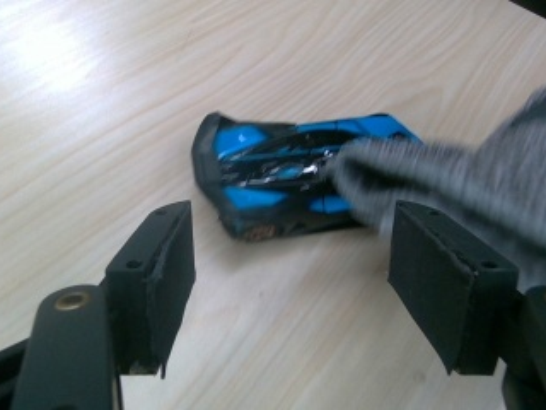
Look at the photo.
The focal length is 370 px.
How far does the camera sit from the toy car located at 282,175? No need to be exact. 195 millimetres.
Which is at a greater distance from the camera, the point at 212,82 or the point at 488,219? The point at 212,82.
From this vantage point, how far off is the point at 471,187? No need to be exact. 146 millimetres.
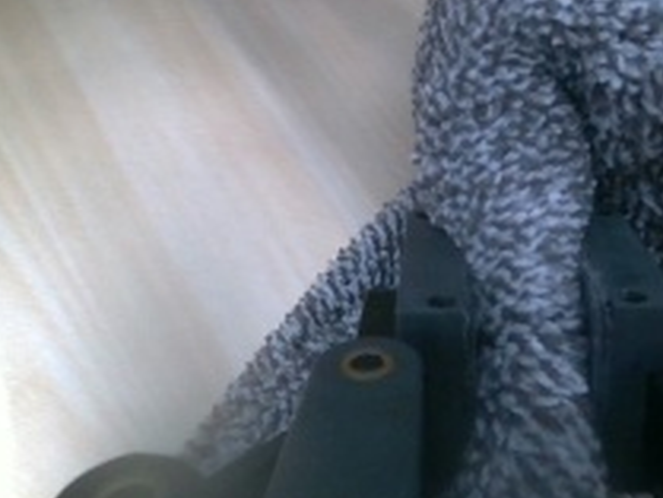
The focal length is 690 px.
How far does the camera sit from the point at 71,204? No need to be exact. 160 millimetres.
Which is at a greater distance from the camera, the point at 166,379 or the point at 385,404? The point at 166,379.
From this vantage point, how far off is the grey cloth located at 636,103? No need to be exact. 80 millimetres.
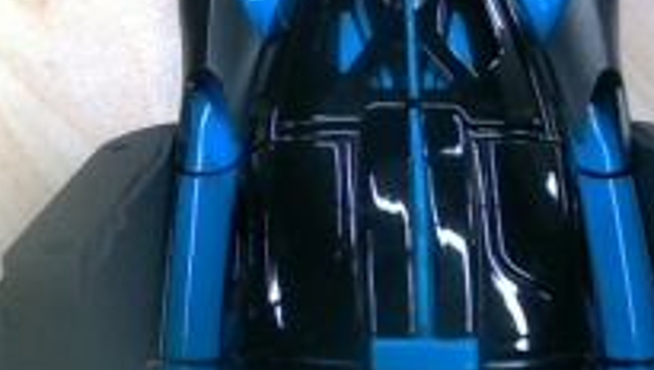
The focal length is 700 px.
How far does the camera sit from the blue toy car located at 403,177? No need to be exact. 77 millimetres.
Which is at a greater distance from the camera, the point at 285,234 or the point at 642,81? The point at 642,81.
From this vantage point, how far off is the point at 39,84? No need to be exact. 124 millimetres.
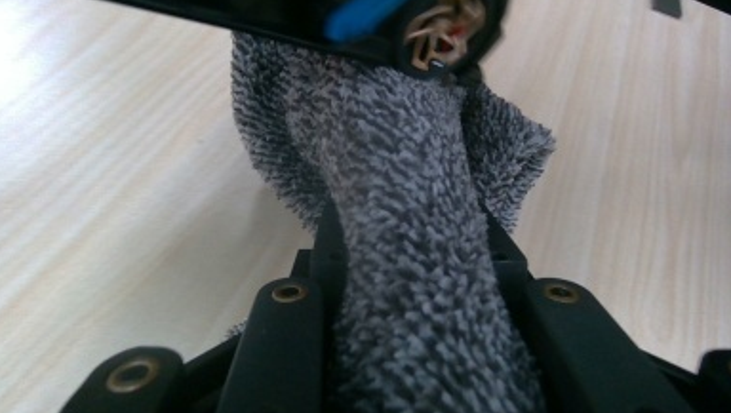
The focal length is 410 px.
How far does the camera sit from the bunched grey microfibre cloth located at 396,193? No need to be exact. 73 millimetres.
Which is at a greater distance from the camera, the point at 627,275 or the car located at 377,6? The point at 627,275.
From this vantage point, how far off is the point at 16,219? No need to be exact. 146 millimetres.
